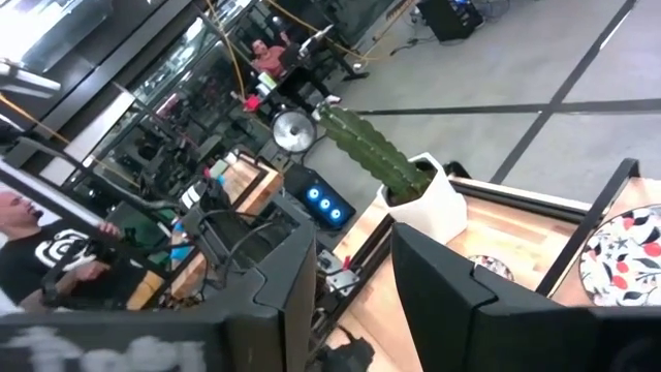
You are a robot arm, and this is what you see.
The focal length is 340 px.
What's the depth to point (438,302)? 2.9in
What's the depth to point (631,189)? 14.0in
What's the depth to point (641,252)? 12.1in
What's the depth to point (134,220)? 100.5in
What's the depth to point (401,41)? 179.2in
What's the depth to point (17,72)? 113.0in
